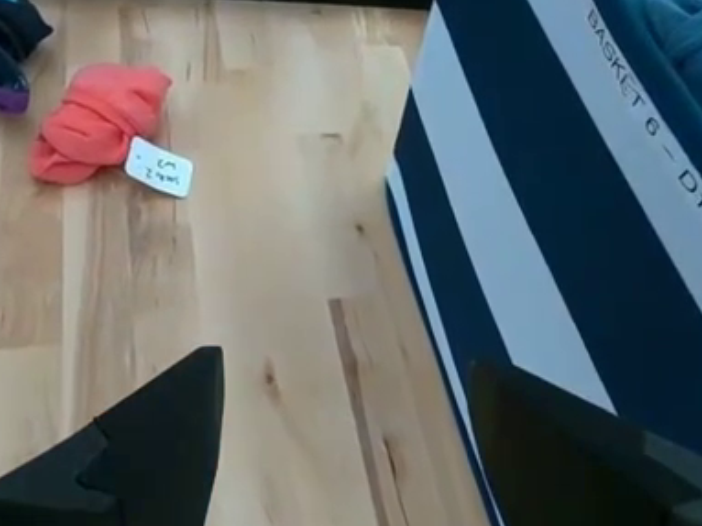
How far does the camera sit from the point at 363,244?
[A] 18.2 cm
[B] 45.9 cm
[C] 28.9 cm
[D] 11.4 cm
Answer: [B]
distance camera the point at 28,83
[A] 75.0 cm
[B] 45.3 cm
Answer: [B]
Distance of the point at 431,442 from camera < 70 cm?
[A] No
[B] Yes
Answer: [B]
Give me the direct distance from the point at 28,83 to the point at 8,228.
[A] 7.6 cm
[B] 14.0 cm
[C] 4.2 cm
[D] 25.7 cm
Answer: [B]
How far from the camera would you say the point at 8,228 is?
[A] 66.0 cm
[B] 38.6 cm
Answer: [B]
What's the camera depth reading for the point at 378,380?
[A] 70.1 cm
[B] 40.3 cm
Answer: [B]
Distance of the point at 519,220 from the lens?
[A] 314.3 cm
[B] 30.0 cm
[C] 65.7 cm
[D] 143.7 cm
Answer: [B]
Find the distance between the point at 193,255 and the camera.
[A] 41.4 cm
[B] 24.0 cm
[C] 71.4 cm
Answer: [A]
